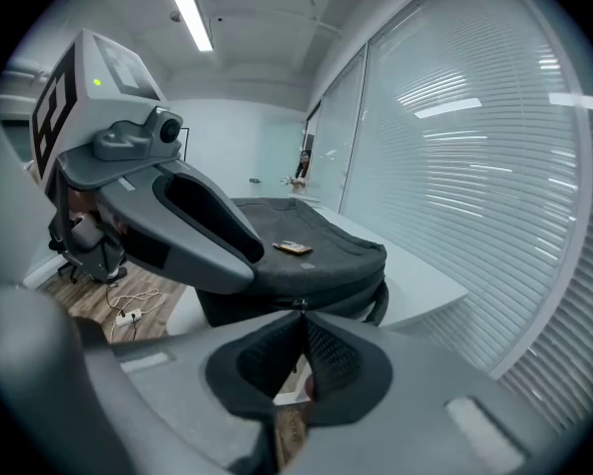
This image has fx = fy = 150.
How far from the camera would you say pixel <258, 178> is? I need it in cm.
275.1
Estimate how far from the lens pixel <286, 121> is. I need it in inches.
97.0
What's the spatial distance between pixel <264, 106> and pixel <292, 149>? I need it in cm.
102.3
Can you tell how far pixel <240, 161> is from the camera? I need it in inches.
102.0
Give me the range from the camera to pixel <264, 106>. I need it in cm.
231.0
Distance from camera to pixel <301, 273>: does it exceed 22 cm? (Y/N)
N.
